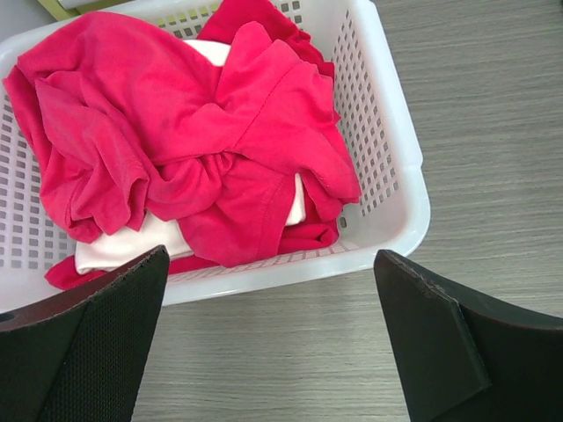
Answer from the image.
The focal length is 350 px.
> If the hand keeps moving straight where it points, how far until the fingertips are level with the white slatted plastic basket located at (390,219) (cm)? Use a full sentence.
Looking down the gripper's axis, the fingertips are behind the white slatted plastic basket located at (390,219) by 7.5 centimetres.
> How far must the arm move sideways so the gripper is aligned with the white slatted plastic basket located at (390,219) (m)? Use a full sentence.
The off-center distance of the white slatted plastic basket located at (390,219) from the gripper centerline is 0.083 metres right.
